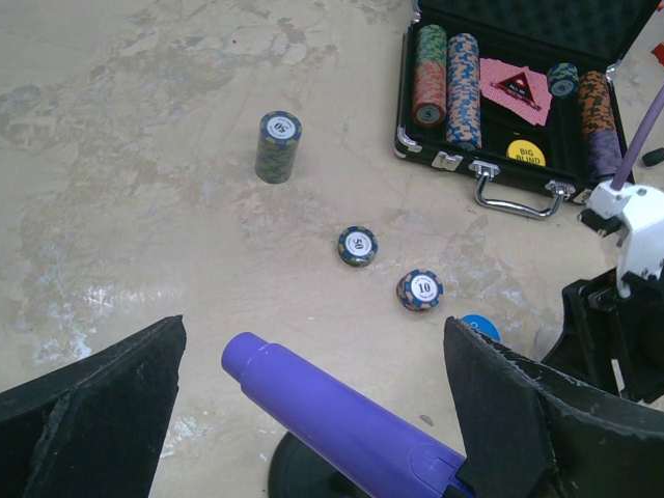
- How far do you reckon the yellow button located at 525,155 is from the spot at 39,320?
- about 540 millimeters
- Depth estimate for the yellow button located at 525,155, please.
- about 543 millimeters
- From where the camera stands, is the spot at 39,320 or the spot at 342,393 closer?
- the spot at 342,393
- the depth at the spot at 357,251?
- about 440 millimeters
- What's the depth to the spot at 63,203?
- about 414 millimeters
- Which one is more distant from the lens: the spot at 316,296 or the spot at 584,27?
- the spot at 584,27
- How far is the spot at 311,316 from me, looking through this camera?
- about 417 millimeters
